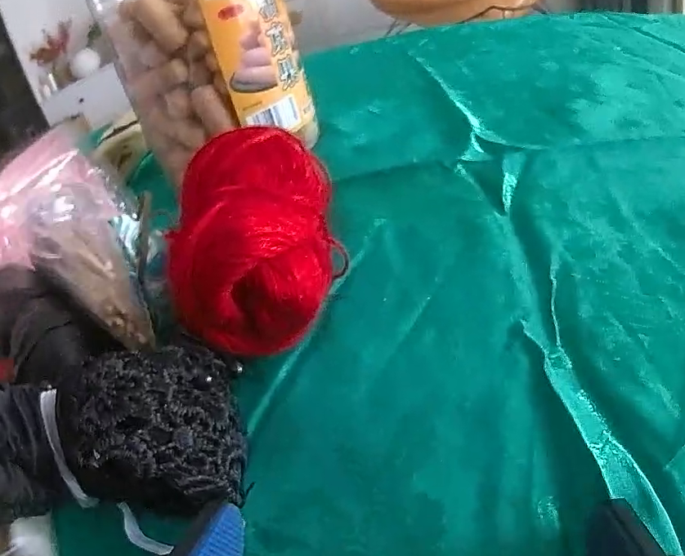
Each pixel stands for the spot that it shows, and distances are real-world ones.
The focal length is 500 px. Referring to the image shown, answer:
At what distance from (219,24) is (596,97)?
230 millimetres

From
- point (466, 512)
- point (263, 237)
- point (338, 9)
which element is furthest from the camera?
point (338, 9)

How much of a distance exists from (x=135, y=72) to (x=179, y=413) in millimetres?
213

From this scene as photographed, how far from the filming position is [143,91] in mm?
260

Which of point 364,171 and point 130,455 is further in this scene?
point 364,171

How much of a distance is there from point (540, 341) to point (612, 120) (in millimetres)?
184

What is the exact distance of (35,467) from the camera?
0.393 ft

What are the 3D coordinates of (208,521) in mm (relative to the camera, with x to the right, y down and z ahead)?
(-30, 49, 94)

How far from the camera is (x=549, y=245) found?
0.593ft

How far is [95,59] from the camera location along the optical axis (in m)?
2.521

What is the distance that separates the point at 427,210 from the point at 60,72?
319.4 centimetres

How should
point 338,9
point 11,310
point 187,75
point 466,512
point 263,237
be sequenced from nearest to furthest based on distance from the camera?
1. point 466,512
2. point 263,237
3. point 11,310
4. point 187,75
5. point 338,9

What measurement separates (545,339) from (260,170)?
11.7cm

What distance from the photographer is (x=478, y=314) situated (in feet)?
0.535

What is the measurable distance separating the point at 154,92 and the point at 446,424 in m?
0.237

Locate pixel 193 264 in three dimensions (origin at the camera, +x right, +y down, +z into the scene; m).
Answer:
(-0.046, -0.005, 0.152)

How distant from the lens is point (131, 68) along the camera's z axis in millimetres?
252

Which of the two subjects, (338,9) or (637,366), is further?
(338,9)

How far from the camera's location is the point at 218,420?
0.131 m

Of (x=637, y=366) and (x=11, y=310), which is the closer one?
(x=637, y=366)

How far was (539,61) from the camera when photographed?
14.08 inches

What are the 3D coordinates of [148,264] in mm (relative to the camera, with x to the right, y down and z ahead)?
(-77, -8, 190)

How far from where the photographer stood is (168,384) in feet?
0.429
